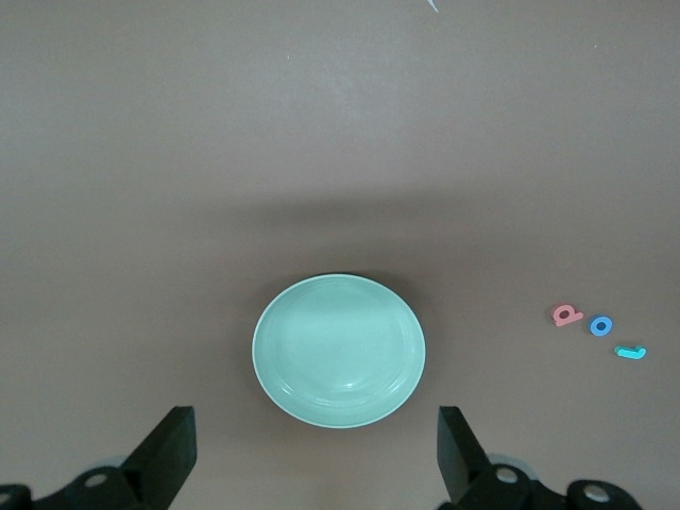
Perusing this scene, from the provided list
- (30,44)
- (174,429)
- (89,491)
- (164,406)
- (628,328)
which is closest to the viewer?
(89,491)

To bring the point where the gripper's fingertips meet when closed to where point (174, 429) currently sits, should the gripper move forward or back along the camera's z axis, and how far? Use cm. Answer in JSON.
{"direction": "back", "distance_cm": 3.2}

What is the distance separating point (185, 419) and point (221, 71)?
36.9 cm

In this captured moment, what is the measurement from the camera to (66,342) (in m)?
0.498

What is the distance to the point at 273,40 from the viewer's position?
0.402 metres

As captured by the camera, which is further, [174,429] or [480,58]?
[480,58]

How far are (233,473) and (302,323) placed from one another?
0.810 feet

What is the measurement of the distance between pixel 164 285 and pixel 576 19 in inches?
20.17

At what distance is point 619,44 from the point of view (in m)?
0.400

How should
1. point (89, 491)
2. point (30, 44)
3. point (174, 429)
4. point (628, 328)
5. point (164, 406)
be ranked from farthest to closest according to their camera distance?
point (164, 406) > point (628, 328) > point (30, 44) > point (174, 429) > point (89, 491)

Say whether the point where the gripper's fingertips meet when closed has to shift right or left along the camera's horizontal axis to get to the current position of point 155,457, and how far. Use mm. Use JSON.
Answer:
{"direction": "left", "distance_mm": 44}

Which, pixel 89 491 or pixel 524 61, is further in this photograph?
pixel 524 61

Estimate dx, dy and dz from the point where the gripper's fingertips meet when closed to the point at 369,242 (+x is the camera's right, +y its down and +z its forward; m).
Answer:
(0.039, -0.081, 0.296)

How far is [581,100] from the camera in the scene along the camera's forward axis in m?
0.415

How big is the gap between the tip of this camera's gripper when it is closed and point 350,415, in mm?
362

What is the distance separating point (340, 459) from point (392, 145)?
406 mm

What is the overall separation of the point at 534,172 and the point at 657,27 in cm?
16.9

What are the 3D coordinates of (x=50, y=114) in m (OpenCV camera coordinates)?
(-0.304, -0.151, 0.423)

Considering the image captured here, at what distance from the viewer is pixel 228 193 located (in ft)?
1.462

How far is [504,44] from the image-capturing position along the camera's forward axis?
401 mm

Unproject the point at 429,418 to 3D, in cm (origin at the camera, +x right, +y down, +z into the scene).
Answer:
(11.1, 20.3, 52.5)

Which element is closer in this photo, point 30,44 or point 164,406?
point 30,44

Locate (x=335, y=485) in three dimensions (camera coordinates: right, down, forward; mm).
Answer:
(-11, 307, 558)

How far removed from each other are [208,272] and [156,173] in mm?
121

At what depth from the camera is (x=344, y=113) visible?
0.421 meters

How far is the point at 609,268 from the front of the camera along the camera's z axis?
0.466 m

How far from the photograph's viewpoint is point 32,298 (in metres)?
0.482
